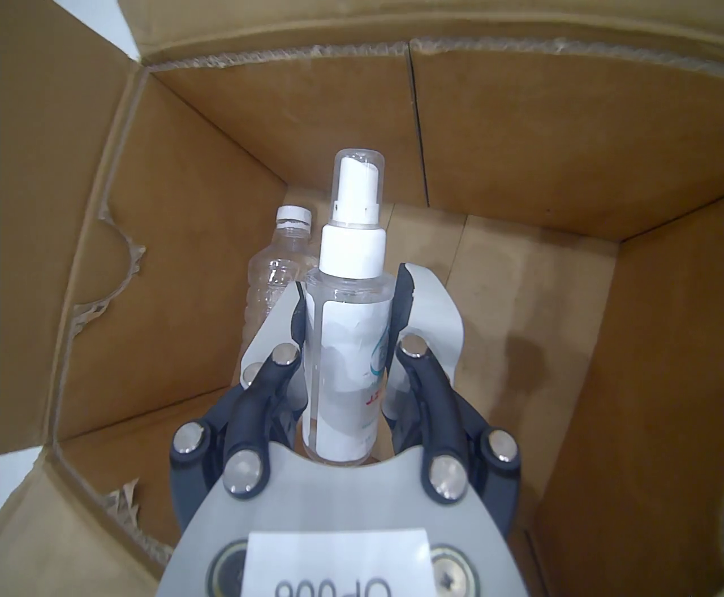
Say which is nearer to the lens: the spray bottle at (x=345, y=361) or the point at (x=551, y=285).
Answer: The spray bottle at (x=345, y=361).
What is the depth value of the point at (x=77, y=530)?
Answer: 11.5 cm.
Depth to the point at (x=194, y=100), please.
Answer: 16.0 cm.
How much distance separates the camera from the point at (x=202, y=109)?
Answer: 16.9 cm.
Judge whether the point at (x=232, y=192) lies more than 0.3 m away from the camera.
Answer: Nope.
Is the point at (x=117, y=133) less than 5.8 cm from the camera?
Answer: Nope.
